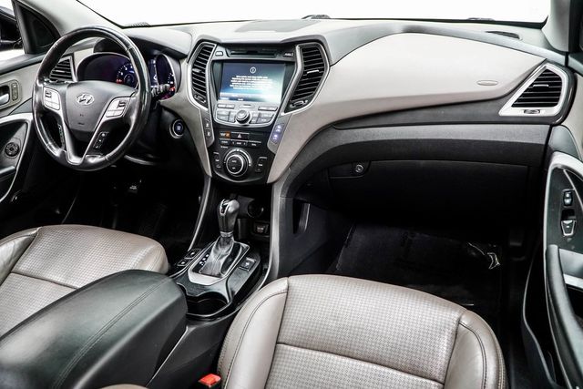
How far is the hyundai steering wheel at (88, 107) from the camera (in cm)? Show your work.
Edge pixels: (92, 26), (92, 171)
Actual span ≈ 38.1 cm
Span in the image = 171 - 26 = 145 px
Focal length ≈ 440 px
Distance from the camera = focal length × actual span / span in the image = 440 × 38.1 / 145 = 115.6 cm
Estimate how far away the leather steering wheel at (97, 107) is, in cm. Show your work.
Edge pixels: (92, 26), (92, 171)
Actual span ≈ 38.1 cm
Span in the image = 171 - 26 = 145 px
Distance from the camera = focal length × actual span / span in the image = 440 × 38.1 / 145 = 115.6 cm
